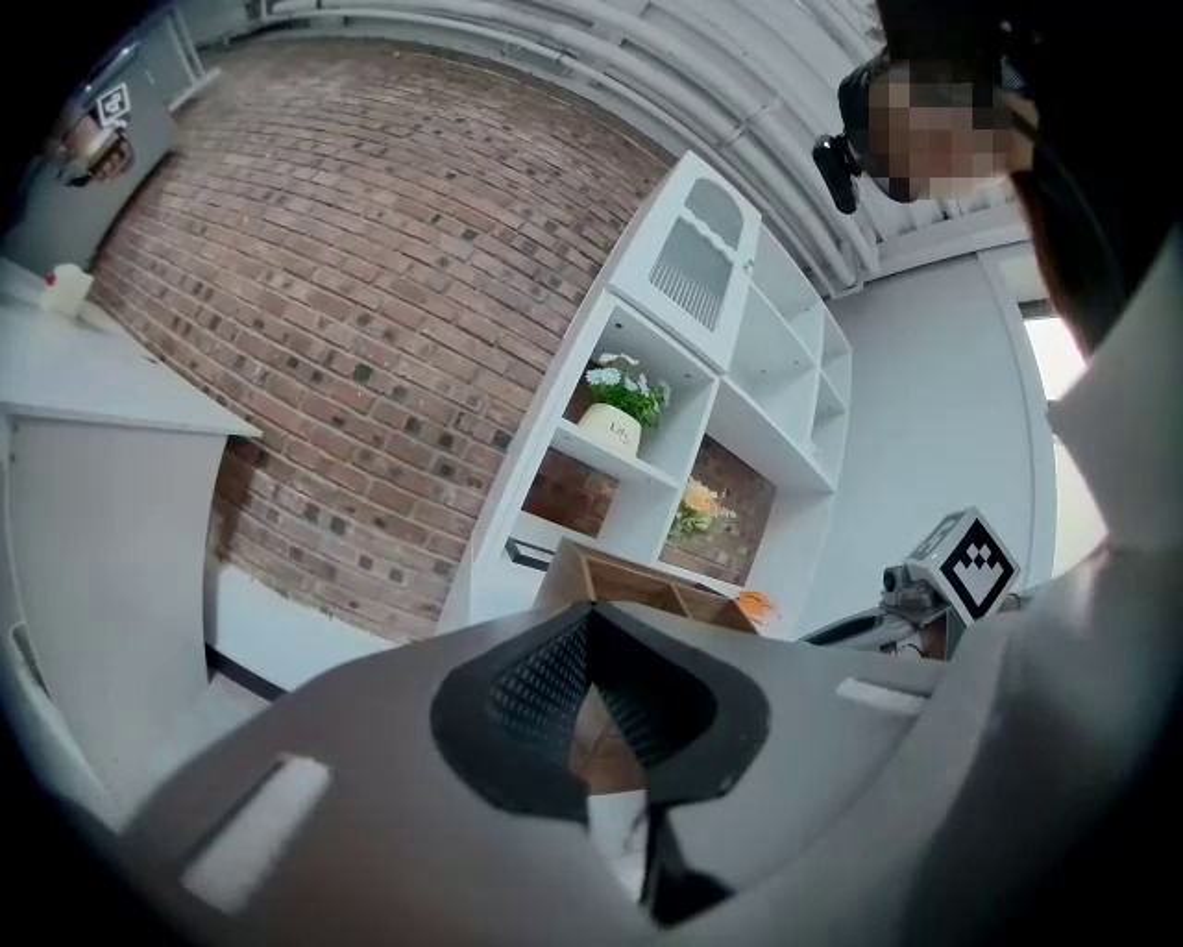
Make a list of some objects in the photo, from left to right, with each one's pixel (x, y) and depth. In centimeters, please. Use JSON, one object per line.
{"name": "white flower pot", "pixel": [607, 426], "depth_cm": 49.2}
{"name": "yellow flower bouquet", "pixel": [701, 511], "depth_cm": 56.5}
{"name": "white shelf cabinet", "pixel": [755, 361], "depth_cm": 86.5}
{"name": "orange flower", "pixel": [756, 607], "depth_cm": 79.1}

